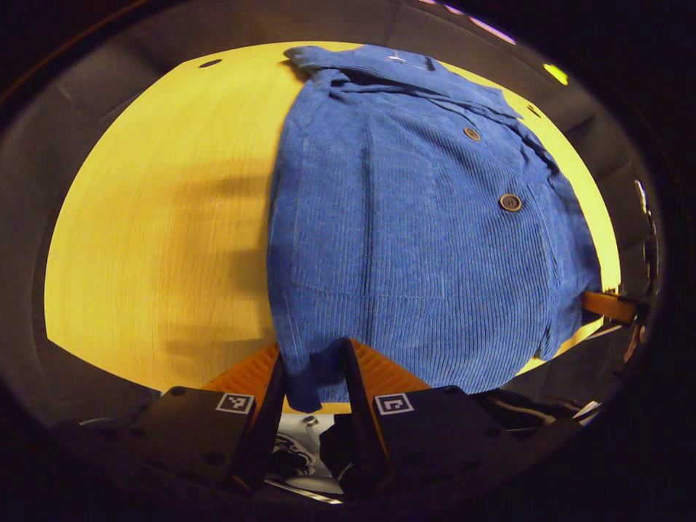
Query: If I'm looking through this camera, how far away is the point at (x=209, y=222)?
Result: I'd estimate 16.2 centimetres.
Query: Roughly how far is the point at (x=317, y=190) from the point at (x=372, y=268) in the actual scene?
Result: Looks like 8.0 centimetres.
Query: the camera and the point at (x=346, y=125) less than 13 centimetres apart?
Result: No
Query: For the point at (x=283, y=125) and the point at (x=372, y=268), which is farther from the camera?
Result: the point at (x=283, y=125)
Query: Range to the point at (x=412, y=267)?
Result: 16.6 centimetres or so.
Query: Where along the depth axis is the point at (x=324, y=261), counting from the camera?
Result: 16.1 centimetres or so.
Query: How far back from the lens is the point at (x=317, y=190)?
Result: Close to 17.3 centimetres.
